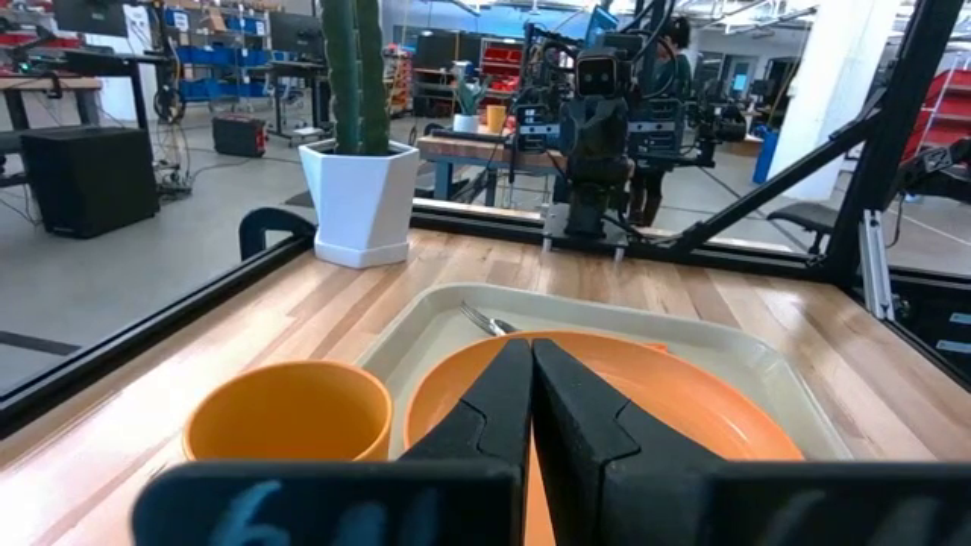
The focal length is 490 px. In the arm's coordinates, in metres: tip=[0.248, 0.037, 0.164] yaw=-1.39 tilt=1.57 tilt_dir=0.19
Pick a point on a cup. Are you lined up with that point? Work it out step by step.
Cup: at (301, 410)
Where the gripper would land if lowered straight down: below the image
Error right in the image ~ -0.091 m
Error up in the image ~ 0.092 m
Image right, in the arm's axes = (cos(yaw), sin(yaw)) = (cos(-1.39), sin(-1.39)) = (0.180, -0.984)
Image up, in the arm's axes = (-sin(yaw), cos(yaw)) = (0.984, 0.180)
Move = error right * image right + error up * image up = -0.091 * (0.180, -0.984) + 0.092 * (0.984, 0.180) = (0.074, 0.106) m
Goal = tip + move = (0.248, 0.037) + (0.074, 0.106) = (0.322, 0.143) m
Length of the move = sqrt(0.074**2 + 0.106**2) = 0.129 m
Lined up (within 0.02 m)? 0.129 >= 0.02, so no
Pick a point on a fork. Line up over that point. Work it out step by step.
Fork: at (493, 325)
Where the gripper would land if lowered straight down: below the image
Error right in the image ~ 0.003 m
Error up in the image ~ 0.343 m
Image right, in the arm's axes = (cos(yaw), sin(yaw)) = (cos(-1.39), sin(-1.39)) = (0.180, -0.984)
Image up, in the arm's axes = (-sin(yaw), cos(yaw)) = (0.984, 0.180)
Move = error right * image right + error up * image up = 0.003 * (0.180, -0.984) + 0.343 * (0.984, 0.180) = (0.338, 0.059) m
Goal = tip + move = (0.248, 0.037) + (0.338, 0.059) = (0.586, 0.096) m
Length of the move = sqrt(0.338**2 + 0.059**2) = 0.343 m
Lined up already (within 0.02 m)? 0.343 >= 0.02, so no
